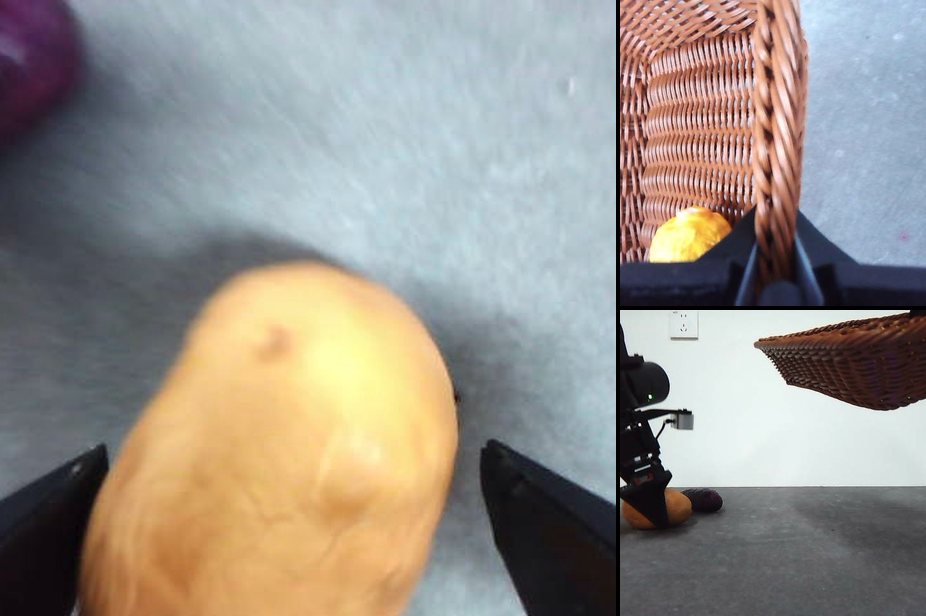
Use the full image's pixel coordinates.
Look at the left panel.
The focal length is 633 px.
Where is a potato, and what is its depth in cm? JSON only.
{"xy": [274, 474], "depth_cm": 9.5}
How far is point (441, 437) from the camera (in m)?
0.110
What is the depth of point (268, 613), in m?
0.091
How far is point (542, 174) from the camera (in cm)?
14.5
